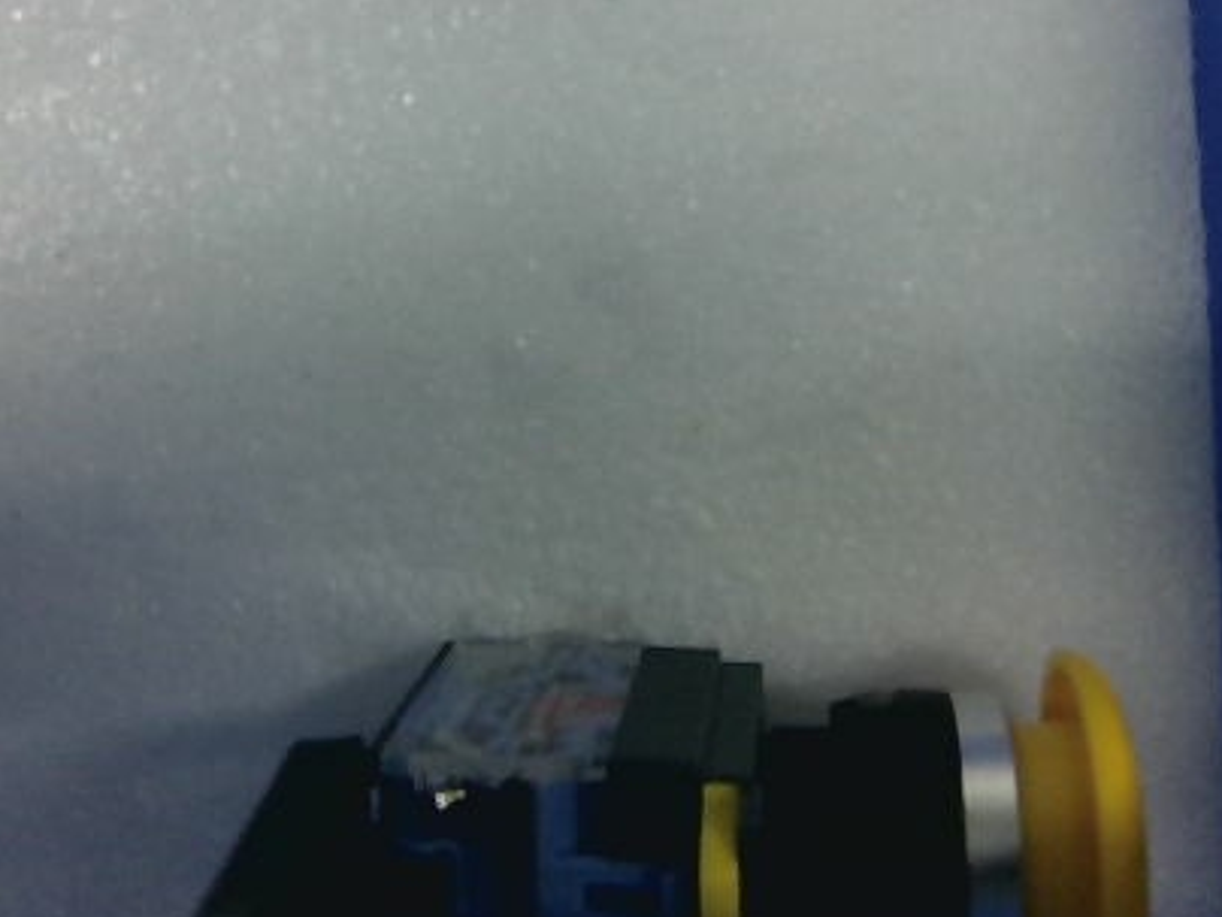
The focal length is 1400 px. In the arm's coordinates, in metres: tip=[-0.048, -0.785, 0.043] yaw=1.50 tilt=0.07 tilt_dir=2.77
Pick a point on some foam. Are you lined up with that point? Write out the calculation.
Foam: at (409, 119)
Where the gripper would land: (791, 765)
Error right in the image ~ -0.042 m
Error up in the image ~ 0.075 m
Image right, in the arm's axes = (cos(yaw), sin(yaw)) = (cos(1.50), sin(1.50)) = (0.071, 0.997)
Image up, in the arm's axes = (-sin(yaw), cos(yaw)) = (-0.997, 0.071)
Move = error right * image right + error up * image up = -0.042 * (0.071, 0.997) + 0.075 * (-0.997, 0.071) = (-0.078, -0.037) m
New position = tip + move = (-0.048, -0.785) + (-0.078, -0.037) = (-0.126, -0.822) m
Distance to move = sqrt((-0.078)**2 + (-0.037)**2) = 0.086 m
Lined up (within 0.02 m)? 0.086 >= 0.02, so no
